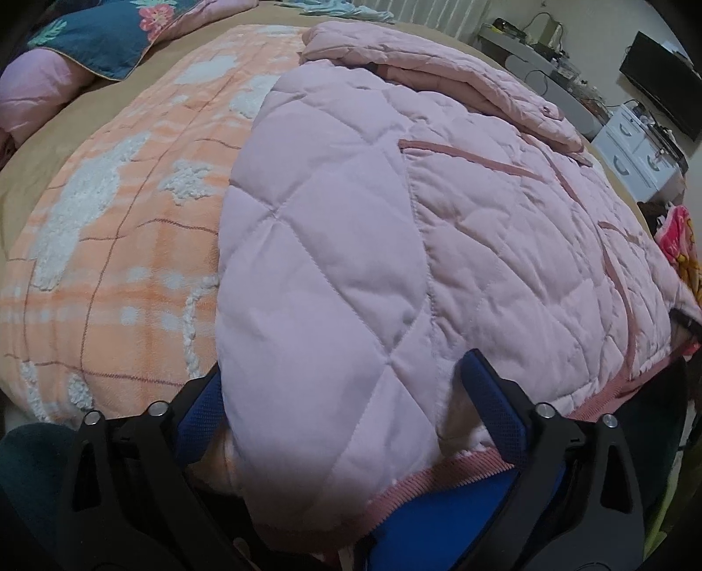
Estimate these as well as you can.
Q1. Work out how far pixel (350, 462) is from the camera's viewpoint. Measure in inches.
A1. approx. 2.7 inches

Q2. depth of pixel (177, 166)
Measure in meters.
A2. approx. 0.137 meters

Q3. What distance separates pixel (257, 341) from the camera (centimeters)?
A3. approx. 7.7 centimeters

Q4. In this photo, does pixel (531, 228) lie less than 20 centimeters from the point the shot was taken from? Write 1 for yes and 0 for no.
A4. 1

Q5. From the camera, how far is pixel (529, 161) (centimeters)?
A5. approx. 19.6 centimeters

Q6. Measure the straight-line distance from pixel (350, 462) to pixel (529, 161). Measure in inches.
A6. approx. 10.6 inches

